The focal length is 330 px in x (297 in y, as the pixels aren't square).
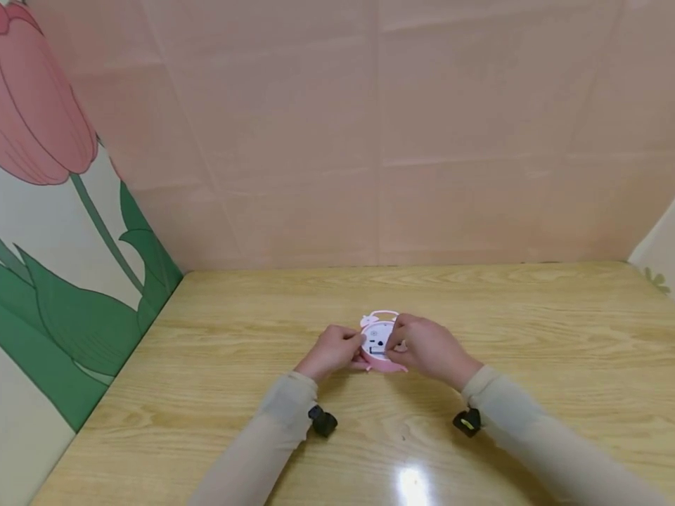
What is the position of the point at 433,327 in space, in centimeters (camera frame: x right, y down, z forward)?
(13.1, 11.4, 47.3)

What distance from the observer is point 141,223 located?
680 mm

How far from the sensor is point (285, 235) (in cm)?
74.7

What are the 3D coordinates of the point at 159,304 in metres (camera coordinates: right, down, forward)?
(-0.400, 0.129, 0.721)

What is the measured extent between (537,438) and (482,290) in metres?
0.362

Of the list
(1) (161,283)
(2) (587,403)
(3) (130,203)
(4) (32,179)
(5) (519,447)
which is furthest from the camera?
(1) (161,283)

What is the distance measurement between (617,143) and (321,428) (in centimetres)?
68.4

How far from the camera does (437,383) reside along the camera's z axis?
536 millimetres

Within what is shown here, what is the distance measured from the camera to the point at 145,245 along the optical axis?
683mm

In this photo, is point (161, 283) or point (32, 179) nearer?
point (32, 179)

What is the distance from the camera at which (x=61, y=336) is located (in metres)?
0.463

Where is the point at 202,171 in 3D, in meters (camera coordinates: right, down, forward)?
(-0.260, -0.176, 0.623)

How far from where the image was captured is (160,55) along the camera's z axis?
0.488m

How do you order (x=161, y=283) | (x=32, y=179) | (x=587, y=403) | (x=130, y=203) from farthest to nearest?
(x=161, y=283) > (x=130, y=203) > (x=587, y=403) > (x=32, y=179)

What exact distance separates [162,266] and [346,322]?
0.445 m

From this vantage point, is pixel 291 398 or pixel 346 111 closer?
pixel 291 398

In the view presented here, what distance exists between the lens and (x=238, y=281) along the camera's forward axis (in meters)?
0.789

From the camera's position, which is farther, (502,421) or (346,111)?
(346,111)

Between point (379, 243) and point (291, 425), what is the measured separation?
0.460 metres

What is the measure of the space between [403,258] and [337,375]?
352 millimetres

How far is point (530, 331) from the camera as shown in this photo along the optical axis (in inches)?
24.23

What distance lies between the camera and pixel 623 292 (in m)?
0.692

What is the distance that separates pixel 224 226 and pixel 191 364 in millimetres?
322
